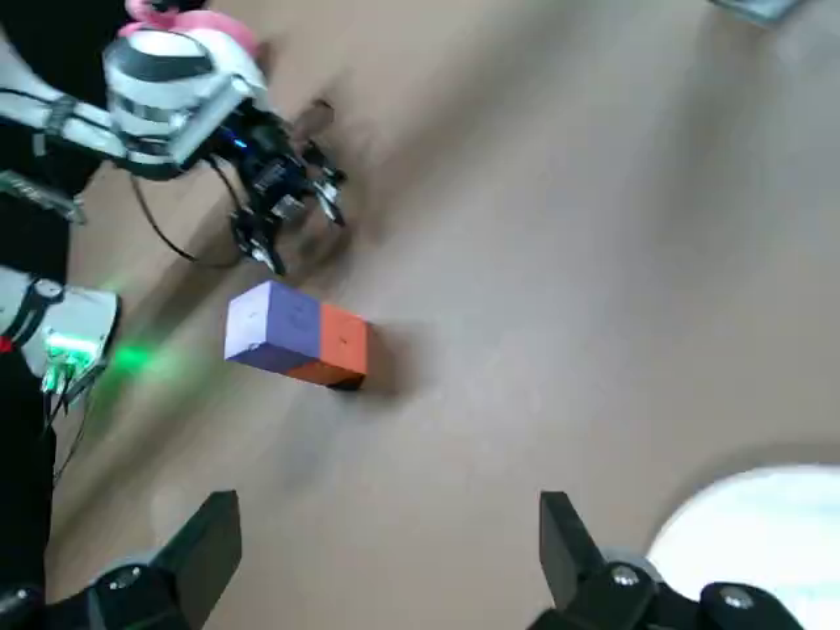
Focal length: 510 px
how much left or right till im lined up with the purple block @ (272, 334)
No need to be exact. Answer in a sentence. The sideways correction needed to align the end effector with the purple block @ (272, 334) is 12cm to the left.
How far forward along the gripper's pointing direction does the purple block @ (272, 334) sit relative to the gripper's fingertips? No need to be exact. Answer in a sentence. Depth-wise, along the approach, the purple block @ (272, 334) lies in front of the fingers by 28cm.
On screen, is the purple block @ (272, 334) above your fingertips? Yes.
